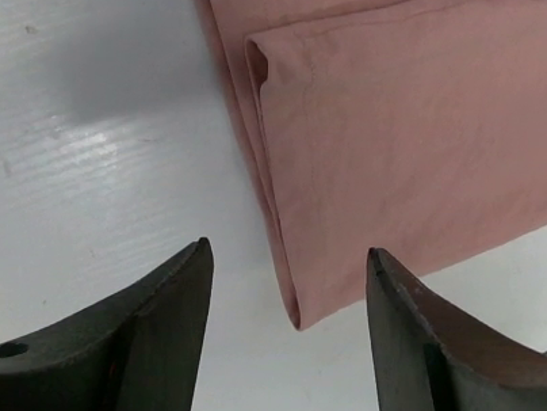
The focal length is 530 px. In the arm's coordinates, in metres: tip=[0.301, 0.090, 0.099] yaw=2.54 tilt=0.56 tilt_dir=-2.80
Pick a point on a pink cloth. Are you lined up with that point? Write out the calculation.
Pink cloth: pixel (439, 102)
Where the gripper would land: (224, 150)
Gap right in the picture ≈ 0.106 m
Gap up in the picture ≈ 0.012 m
Picture right, in the arm's axes = (cos(yaw), sin(yaw)) = (cos(2.54), sin(2.54)) = (-0.824, 0.566)
Picture up, in the arm's axes = (-sin(yaw), cos(yaw)) = (-0.566, -0.824)
Move = gap right × picture right + gap up × picture up = 0.106 × (-0.824, 0.566) + 0.012 × (-0.566, -0.824) = (-0.094, 0.050) m
Goal = tip + move = (0.301, 0.090) + (-0.094, 0.050) = (0.207, 0.140) m
Length of the move = √((-0.094)² + 0.050²) = 0.106 m
Lined up (within 0.02 m)? 0.106 ≥ 0.02, so no
